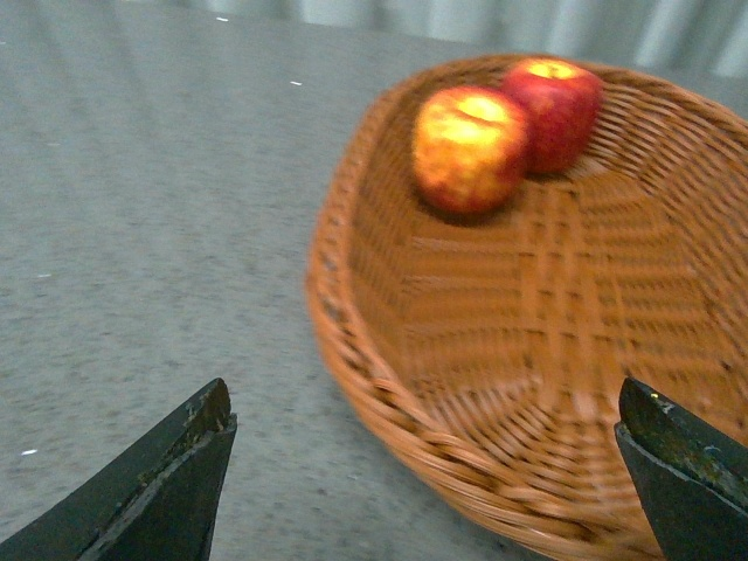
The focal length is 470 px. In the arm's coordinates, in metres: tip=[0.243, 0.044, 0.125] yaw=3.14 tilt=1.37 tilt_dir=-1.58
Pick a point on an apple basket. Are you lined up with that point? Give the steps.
Apple basket: at (482, 344)
Where the gripper would land if lowered vertically: (384, 557)
Gap right in the picture ≈ 0.048 m
Gap up in the picture ≈ 0.090 m
Picture right, in the arm's axes = (cos(yaw), sin(yaw)) = (cos(3.14), sin(3.14)) = (-1.000, 0.002)
Picture up, in the arm's axes = (-sin(yaw), cos(yaw)) = (-0.002, -1.000)
Move = gap right × picture right + gap up × picture up = 0.048 × (-1.000, 0.002) + 0.090 × (-0.002, -1.000) = (-0.048, -0.090) m
New position = tip + move = (0.243, 0.044) + (-0.048, -0.090) = (0.195, -0.046) m
Length of the move = √((-0.048)² + (-0.090)²) = 0.102 m
Lined up (within 0.02 m)? 0.102 ≥ 0.02, so no
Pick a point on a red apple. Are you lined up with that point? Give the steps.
Red apple: at (559, 94)
Where the gripper would land if lowered vertically: (384, 557)
Gap right in the picture ≈ 0.106 m
Gap up in the picture ≈ 0.230 m
Picture right, in the arm's axes = (cos(yaw), sin(yaw)) = (cos(3.14), sin(3.14)) = (-1.000, 0.002)
Picture up, in the arm's axes = (-sin(yaw), cos(yaw)) = (-0.002, -1.000)
Move = gap right × picture right + gap up × picture up = 0.106 × (-1.000, 0.002) + 0.230 × (-0.002, -1.000) = (-0.106, -0.230) m
New position = tip + move = (0.243, 0.044) + (-0.106, -0.230) = (0.137, -0.186) m
Length of the move = √((-0.106)² + (-0.230)²) = 0.253 m
Lined up (within 0.02 m)? 0.253 ≥ 0.02, so no
